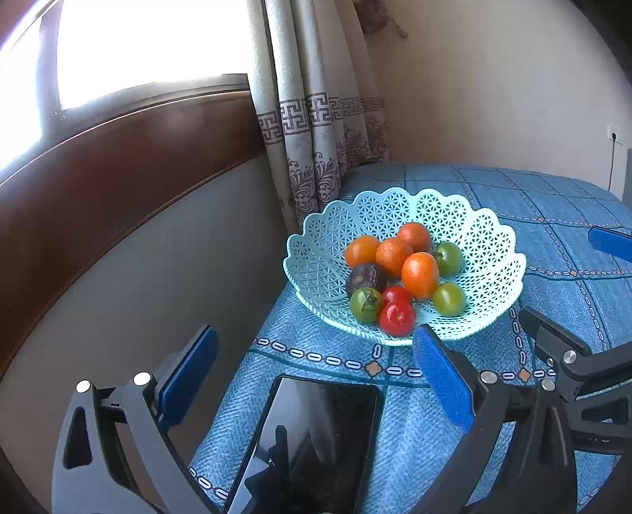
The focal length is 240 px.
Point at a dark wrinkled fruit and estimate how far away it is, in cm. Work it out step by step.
Position in the image: (369, 273)
Endpoints: (346, 282), (387, 275)
Apparent span = sqrt((387 - 346)^2 + (282 - 275)^2) = 42 px
Physical span ≈ 3.8 cm
Depth = focal length * physical span / apparent span = 240 * 3.8 / 42 = 21.7 cm
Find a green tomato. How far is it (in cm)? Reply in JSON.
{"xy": [448, 299], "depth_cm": 17.0}
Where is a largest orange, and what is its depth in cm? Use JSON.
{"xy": [420, 270], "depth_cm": 18.6}
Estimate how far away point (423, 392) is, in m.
0.141
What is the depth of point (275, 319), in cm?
21.9
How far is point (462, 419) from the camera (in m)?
0.055
